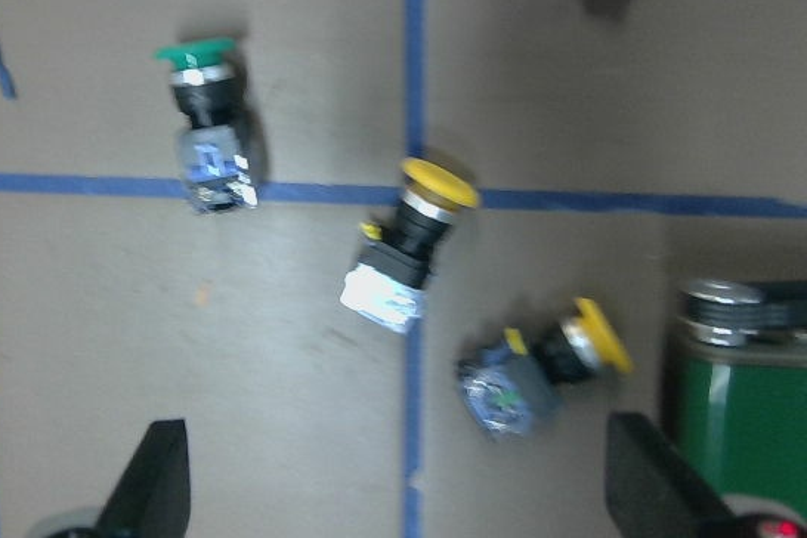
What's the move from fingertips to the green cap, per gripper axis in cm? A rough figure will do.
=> 7 to the left, 10 up, 16 forward
